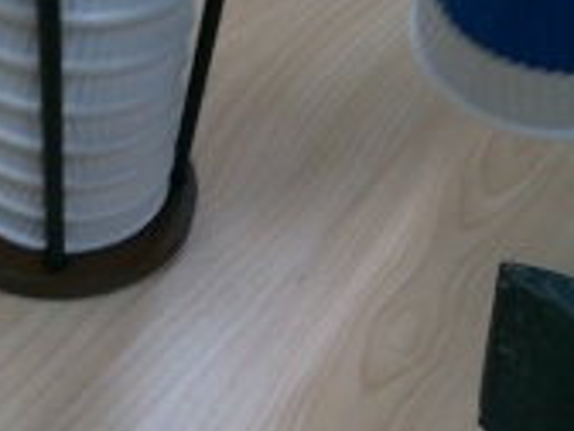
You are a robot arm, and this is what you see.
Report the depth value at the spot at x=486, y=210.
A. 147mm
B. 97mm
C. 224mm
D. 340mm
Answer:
D. 340mm
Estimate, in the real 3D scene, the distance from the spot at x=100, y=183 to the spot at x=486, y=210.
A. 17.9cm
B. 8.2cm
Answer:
A. 17.9cm
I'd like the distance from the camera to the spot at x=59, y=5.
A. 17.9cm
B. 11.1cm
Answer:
A. 17.9cm
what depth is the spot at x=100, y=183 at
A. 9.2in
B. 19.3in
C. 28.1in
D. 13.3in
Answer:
A. 9.2in
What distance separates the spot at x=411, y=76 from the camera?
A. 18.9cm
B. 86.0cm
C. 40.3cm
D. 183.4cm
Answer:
C. 40.3cm
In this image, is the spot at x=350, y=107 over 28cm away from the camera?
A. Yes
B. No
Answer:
A. Yes
